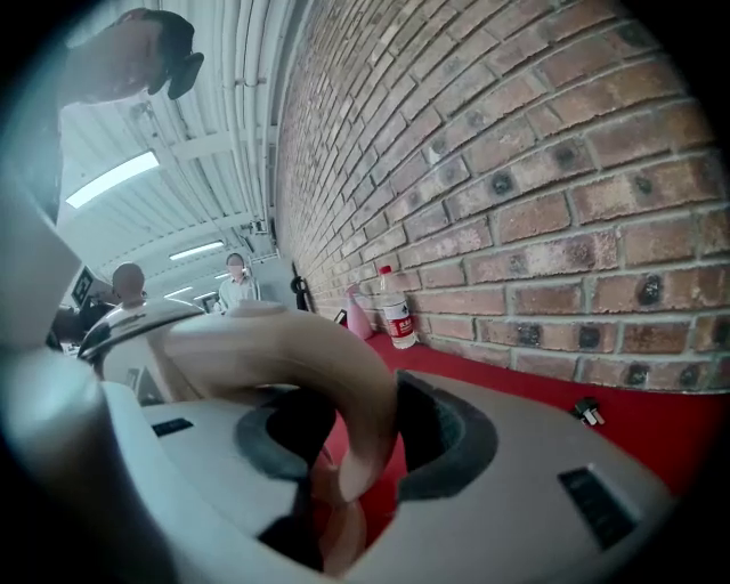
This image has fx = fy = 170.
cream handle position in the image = (326, 375)
